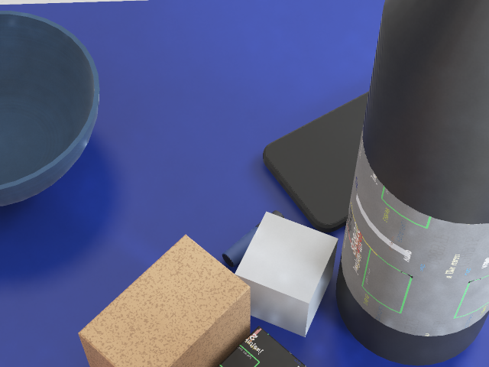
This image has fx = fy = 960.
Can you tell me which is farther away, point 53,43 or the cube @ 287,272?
Point 53,43
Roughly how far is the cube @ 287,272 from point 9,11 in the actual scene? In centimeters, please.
24.9 cm
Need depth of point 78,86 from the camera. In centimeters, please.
60.8 cm
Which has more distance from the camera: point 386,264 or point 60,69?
Point 60,69
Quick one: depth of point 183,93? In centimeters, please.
64.2 cm
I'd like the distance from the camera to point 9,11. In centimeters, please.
60.6 cm
